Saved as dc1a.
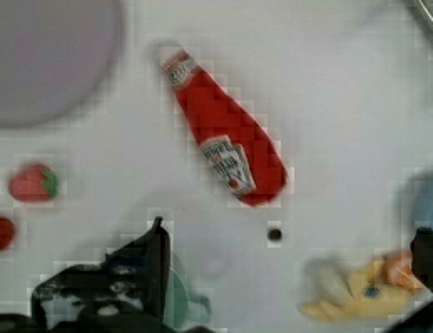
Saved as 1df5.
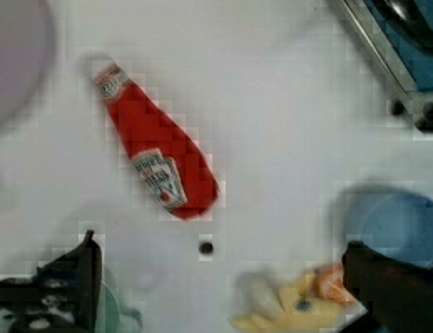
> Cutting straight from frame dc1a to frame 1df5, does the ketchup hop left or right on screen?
left
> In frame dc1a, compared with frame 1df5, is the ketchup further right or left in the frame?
right
